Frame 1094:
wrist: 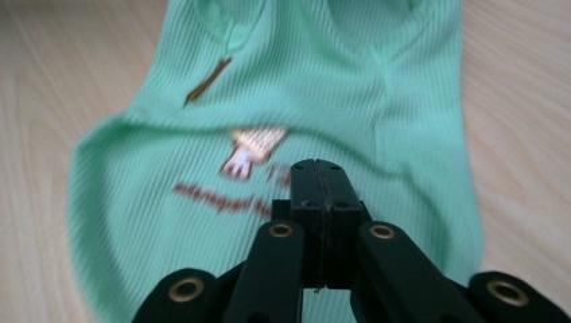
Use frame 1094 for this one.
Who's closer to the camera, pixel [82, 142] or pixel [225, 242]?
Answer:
pixel [225, 242]
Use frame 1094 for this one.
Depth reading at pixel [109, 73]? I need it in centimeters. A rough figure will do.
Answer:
18
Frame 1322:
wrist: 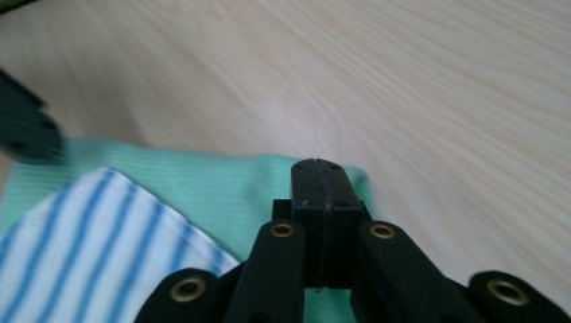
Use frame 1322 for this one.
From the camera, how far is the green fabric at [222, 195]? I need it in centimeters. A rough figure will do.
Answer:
14
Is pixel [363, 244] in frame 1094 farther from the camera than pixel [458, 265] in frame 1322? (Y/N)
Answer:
N.
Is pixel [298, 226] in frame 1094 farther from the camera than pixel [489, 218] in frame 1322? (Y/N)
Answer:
N.
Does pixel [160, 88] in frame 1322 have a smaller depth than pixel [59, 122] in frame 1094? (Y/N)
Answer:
N.
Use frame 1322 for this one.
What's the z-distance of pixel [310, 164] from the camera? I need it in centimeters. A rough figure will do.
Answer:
10
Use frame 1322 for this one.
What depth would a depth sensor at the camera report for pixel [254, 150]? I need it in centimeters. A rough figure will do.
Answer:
16
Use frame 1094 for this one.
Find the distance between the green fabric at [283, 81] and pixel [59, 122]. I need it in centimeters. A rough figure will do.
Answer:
13
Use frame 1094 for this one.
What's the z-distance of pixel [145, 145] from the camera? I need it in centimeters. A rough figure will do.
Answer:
15
